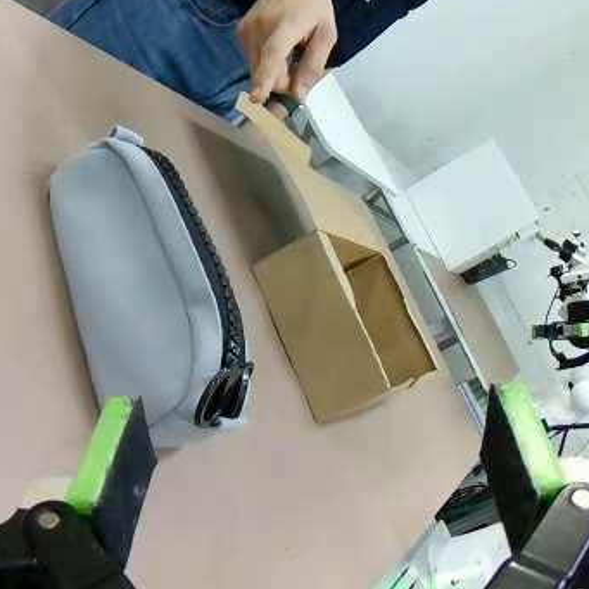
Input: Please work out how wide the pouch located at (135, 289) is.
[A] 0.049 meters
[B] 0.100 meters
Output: B
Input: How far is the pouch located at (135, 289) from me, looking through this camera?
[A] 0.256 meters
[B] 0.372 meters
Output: B
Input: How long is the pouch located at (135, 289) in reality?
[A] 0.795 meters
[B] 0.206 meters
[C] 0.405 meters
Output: B
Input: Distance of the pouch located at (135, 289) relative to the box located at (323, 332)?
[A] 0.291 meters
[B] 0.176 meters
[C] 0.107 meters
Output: A
